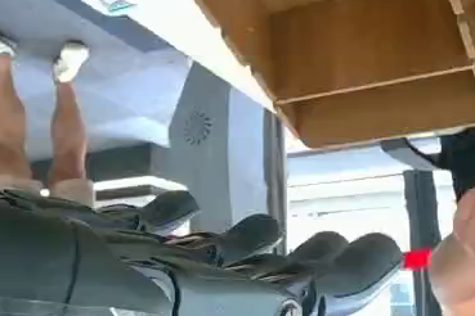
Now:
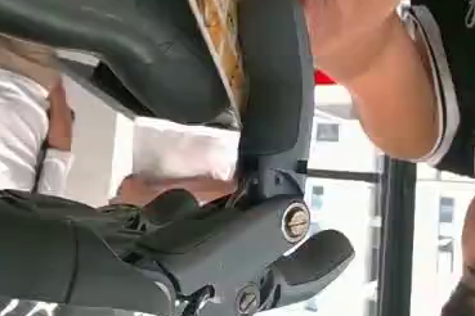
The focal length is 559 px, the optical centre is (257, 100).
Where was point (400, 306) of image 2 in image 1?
out of view
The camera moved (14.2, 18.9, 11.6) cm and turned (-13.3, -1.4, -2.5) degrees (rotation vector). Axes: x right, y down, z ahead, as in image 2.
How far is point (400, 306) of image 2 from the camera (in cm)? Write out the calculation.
In image 1: out of view, so can't triangulate
Estimated depth ≈ 232.9 cm
